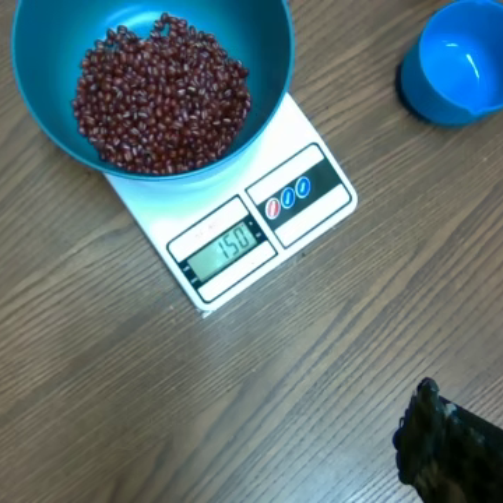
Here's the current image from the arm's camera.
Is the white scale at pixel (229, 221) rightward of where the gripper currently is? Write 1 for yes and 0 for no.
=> 1
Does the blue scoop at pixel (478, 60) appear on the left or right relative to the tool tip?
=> Right
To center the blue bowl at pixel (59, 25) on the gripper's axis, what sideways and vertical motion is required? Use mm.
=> Left 92 mm; up 76 mm
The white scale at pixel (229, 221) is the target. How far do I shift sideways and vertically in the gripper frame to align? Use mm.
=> Right 25 mm; down 58 mm
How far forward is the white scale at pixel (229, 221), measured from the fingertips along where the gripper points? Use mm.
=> 249 mm
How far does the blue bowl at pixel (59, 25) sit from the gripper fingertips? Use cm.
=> 29.3 cm
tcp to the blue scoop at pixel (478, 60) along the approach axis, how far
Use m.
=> 0.338 m
